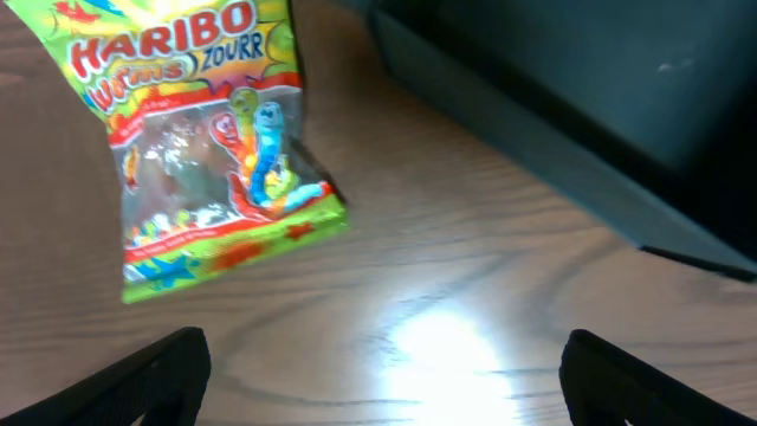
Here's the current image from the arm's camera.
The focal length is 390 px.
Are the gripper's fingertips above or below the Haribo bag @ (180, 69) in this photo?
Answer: Below
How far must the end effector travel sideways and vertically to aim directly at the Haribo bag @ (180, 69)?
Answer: 0.107 metres left, 0.052 metres up
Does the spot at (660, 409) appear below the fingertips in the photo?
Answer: Yes
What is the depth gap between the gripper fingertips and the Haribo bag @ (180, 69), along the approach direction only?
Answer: About 0.147 metres
